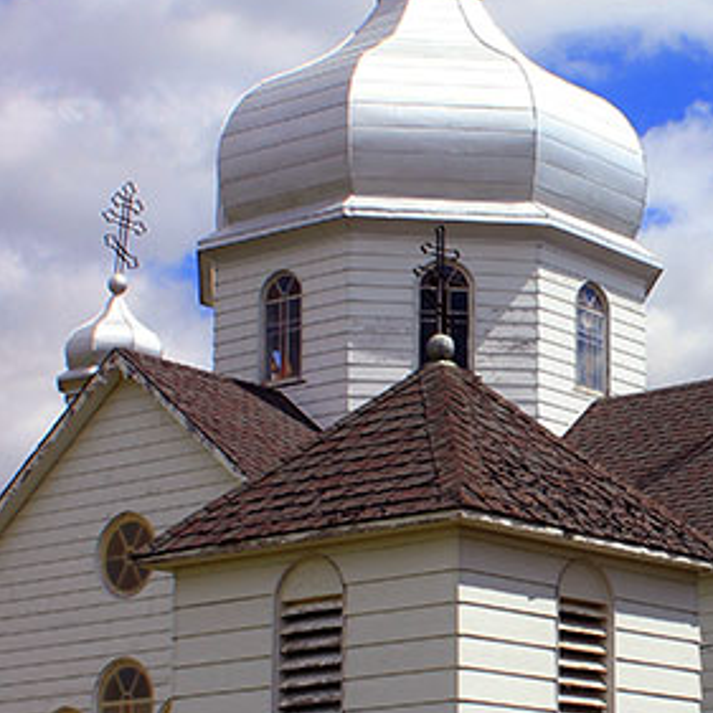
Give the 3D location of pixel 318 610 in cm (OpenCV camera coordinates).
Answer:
(-29, 192, 1659)

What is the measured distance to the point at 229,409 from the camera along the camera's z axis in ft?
89.7

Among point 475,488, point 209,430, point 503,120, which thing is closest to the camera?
point 475,488

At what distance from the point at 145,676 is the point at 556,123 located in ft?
32.8

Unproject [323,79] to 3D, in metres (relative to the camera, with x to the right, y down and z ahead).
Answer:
(-0.47, -3.97, 31.80)

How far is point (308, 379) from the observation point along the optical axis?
1192 inches

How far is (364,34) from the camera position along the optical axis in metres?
33.2

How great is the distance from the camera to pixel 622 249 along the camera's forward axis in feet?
103

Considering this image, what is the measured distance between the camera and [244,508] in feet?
56.8

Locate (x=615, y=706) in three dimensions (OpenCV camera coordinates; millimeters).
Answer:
(1993, 2699, 16745)

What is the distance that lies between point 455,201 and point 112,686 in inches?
332

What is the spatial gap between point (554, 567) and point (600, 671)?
0.98 m

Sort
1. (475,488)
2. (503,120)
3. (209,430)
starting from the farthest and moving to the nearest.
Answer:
(503,120), (209,430), (475,488)

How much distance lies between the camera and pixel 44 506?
91.2 ft

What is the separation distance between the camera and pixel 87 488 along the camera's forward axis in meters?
27.4

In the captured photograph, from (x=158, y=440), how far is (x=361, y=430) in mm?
9389

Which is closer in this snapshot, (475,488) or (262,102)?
(475,488)

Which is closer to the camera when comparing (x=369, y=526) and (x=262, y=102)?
(x=369, y=526)

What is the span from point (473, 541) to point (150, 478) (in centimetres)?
1140

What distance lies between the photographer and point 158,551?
17.3m

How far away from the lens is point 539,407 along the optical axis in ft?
99.3

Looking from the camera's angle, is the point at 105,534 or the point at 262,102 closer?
the point at 105,534

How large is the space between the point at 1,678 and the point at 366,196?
8302mm
